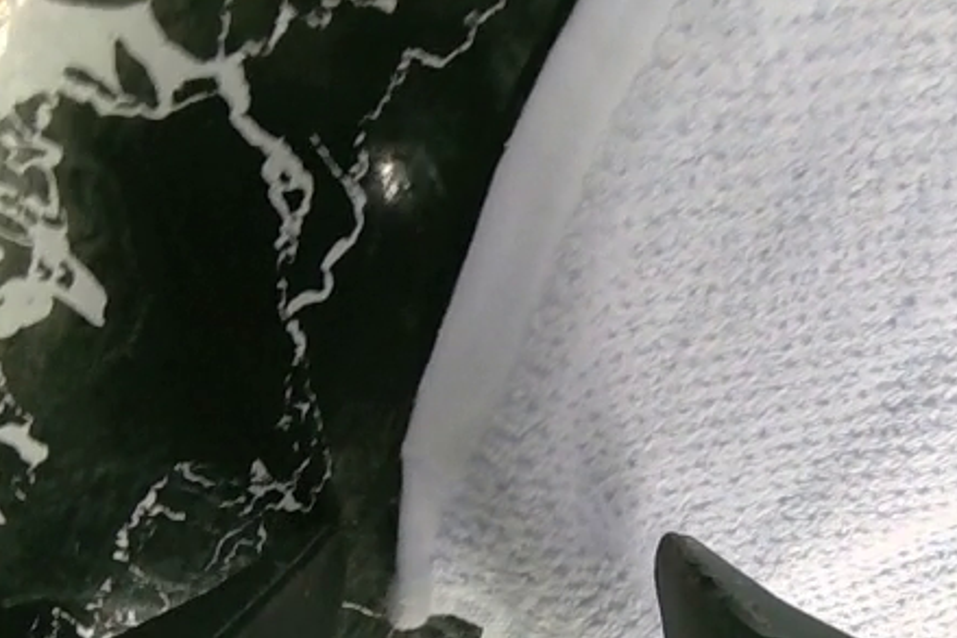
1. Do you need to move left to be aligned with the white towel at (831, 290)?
No.
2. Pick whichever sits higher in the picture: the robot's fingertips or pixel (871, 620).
The robot's fingertips.
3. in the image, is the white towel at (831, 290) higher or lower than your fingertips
Higher.
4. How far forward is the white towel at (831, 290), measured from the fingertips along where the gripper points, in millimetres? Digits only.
42
